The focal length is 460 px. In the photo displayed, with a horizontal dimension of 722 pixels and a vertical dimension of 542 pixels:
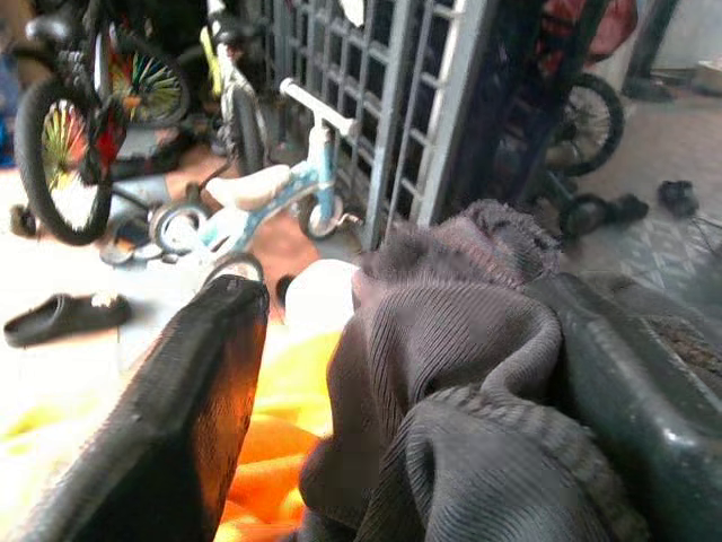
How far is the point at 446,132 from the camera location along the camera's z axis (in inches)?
39.07

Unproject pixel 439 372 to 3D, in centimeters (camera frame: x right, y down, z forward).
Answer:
(1.5, 2.1, 8.7)

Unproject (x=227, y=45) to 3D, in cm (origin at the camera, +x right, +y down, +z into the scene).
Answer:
(-39.2, -63.0, 133.8)

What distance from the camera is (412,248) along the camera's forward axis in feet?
0.391

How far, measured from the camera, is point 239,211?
3.768 feet

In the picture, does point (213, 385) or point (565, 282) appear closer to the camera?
point (213, 385)

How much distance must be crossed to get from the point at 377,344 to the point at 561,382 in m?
0.036

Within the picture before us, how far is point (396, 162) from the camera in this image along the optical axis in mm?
1210

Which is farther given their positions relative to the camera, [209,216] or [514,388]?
[209,216]

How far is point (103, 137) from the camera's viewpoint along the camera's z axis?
1.308 m

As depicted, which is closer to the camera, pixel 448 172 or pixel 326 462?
pixel 326 462

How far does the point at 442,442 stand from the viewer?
2.65 inches

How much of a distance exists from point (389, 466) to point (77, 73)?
1487 mm

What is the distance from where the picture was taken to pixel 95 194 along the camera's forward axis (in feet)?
4.250

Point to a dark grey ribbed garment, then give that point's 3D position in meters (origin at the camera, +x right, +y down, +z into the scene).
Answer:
[451,374], at (0.017, 0.021, 0.086)

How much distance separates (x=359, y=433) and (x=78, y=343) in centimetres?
116.6

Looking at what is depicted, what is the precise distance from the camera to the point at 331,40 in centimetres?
136.4

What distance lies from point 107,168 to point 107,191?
0.258 ft
